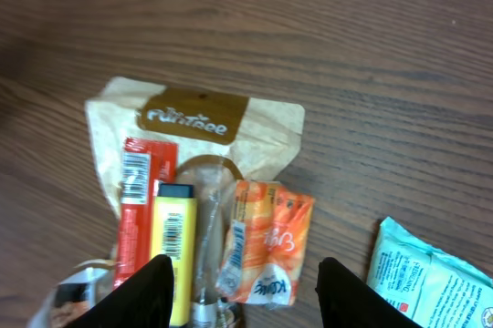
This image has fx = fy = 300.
Robot, how far are your fingertips from the orange packet located at x=272, y=210? Round it.
About 9cm straight-line.
